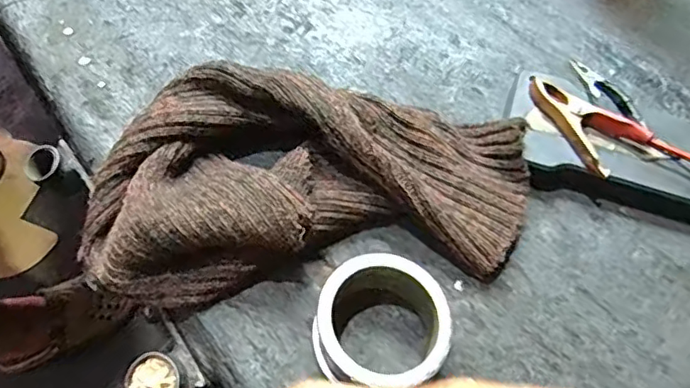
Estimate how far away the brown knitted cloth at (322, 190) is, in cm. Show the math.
Edge pixels: (91, 190), (528, 187)
Physical size ≈ 24.3 cm
Apparent size = √((528 − 91)² + (190 − 187)²) = 437 px
Focal length ≈ 570 px
Distance = focal length × physical size ÷ apparent size = 570 × 24.3 ÷ 437 = 31.7 cm
